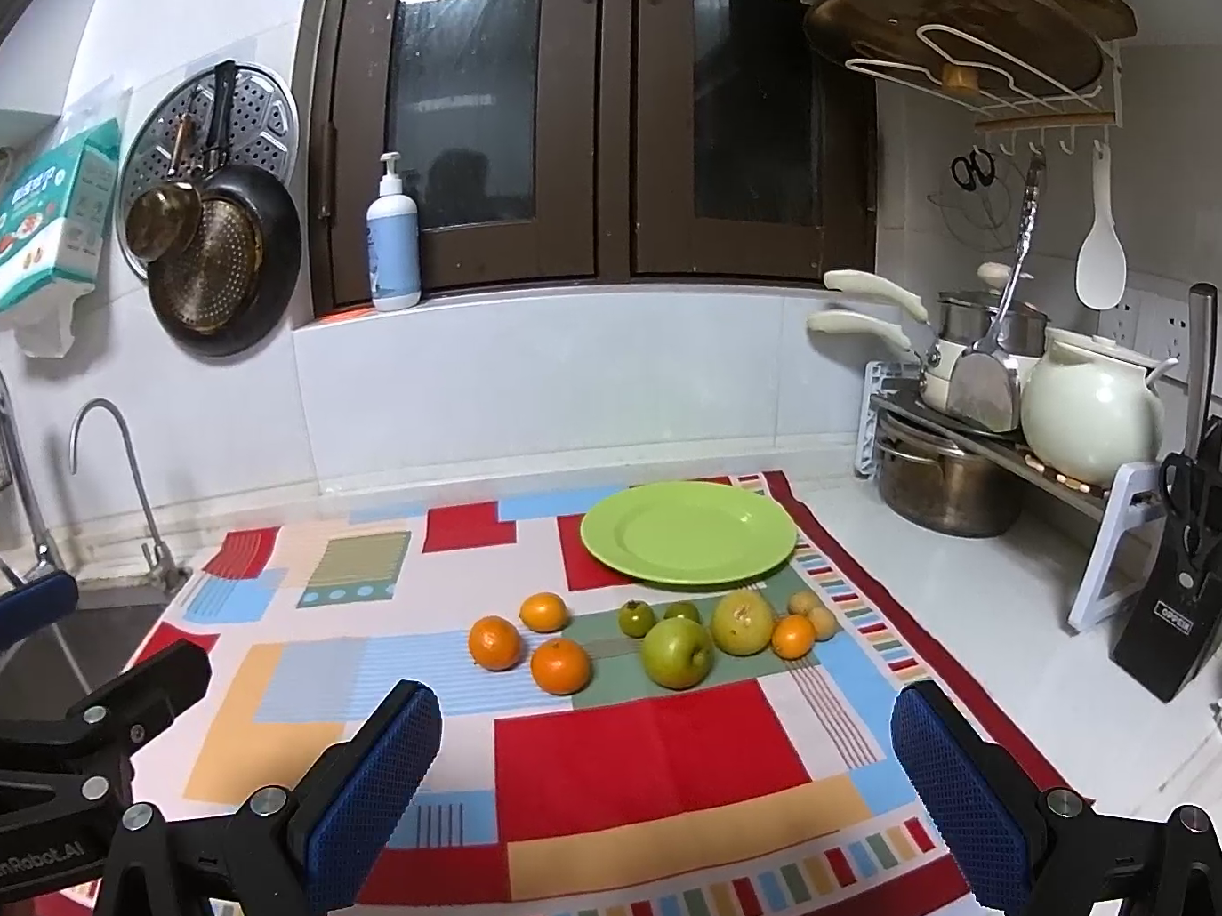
Q1. For a viewer looking at a mirror reflection of this photo, which item sits on the right-hand side, the soap bottle at (394,267) or the green apple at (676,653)?
A1. the soap bottle

Q2. With x increasing to the right across the image, is the x-coordinate of the green apple greater than that of the soap bottle at (394,267)?
A2. yes

Q3. Ranked by vertical place in the image, with rank 1 nearest the top edge, which of the green apple or the soap bottle at (394,267) has the higher-numbered rank?
A3. the green apple

Q4. Cropping in from just one edge, from which edge, bottom or top, would the soap bottle at (394,267) survive longer than the green apple?
A4. bottom

